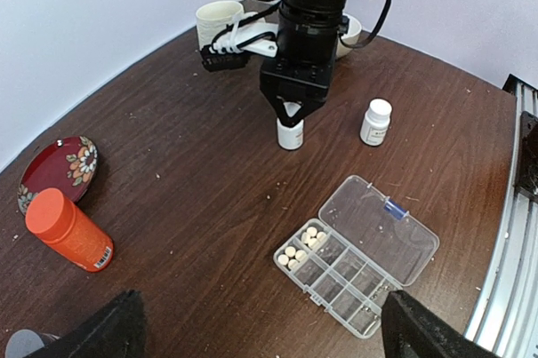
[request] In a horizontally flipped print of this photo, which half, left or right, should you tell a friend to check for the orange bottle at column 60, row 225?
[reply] Right
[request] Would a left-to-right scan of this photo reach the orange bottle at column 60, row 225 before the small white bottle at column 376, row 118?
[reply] Yes
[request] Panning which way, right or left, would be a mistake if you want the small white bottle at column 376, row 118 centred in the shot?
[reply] Left
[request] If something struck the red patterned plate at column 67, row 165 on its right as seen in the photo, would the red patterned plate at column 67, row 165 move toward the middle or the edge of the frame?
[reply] The edge
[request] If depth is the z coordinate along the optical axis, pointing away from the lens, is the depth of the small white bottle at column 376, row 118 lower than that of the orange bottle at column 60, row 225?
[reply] No
